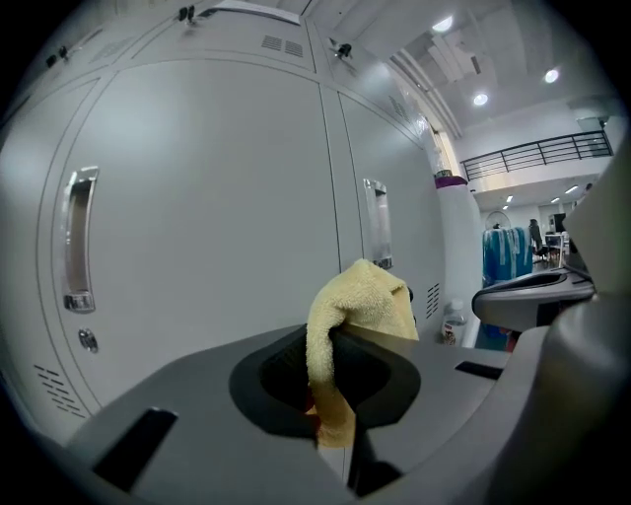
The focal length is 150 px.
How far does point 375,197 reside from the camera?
16.5 centimetres

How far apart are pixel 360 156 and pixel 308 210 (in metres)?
0.107

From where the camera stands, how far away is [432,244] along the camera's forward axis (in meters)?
0.254

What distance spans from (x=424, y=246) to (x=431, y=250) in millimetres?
37

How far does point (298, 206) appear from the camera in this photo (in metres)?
0.117

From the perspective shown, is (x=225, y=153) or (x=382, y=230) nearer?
(x=225, y=153)

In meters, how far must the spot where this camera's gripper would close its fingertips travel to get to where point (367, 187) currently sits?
0.146

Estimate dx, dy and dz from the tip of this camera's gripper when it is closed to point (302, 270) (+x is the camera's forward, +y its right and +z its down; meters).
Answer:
(0.007, -0.020, -0.039)

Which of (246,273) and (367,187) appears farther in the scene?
(367,187)

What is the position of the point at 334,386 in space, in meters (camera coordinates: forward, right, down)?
(0.086, 0.012, 0.096)

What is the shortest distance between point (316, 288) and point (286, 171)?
10.1 cm

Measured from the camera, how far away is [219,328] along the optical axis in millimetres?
85

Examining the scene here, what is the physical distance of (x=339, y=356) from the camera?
8.3cm

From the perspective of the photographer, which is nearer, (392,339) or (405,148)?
(392,339)

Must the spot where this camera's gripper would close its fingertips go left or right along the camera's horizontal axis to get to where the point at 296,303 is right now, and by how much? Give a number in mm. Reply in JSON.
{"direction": "left", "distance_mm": 25}

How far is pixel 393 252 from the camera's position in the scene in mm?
180

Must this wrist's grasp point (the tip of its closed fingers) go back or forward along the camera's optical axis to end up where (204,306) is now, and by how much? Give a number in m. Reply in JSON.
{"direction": "back", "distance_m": 0.029}

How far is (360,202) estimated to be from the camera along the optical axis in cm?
15.2

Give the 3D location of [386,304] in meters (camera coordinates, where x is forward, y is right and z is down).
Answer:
(0.097, 0.049, 0.037)

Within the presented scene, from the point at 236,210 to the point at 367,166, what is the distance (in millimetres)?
156

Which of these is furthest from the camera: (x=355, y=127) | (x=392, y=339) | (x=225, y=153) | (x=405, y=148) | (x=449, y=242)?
(x=449, y=242)

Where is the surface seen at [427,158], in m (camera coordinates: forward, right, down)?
(0.291, 0.280, -0.240)

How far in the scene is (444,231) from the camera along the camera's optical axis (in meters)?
0.304

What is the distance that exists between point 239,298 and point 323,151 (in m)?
0.150

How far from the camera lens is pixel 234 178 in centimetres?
9.3

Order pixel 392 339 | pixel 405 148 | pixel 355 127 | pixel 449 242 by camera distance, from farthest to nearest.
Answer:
pixel 449 242 > pixel 405 148 > pixel 355 127 > pixel 392 339

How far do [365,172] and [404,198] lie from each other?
0.089 m
